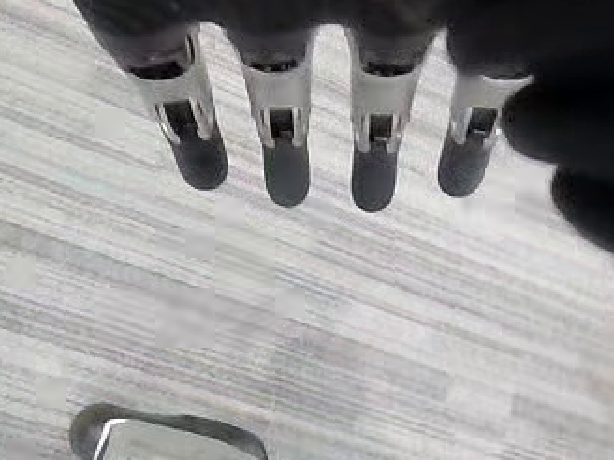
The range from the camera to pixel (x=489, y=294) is 63.4 centimetres.
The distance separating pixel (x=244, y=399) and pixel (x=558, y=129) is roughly 55.7 centimetres.
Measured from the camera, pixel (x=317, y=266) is 62.7 centimetres away.
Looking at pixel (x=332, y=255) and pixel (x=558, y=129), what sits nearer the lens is pixel (x=558, y=129).
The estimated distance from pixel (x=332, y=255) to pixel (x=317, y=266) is 2.1 centimetres.
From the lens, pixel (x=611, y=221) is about 7.1 centimetres away.
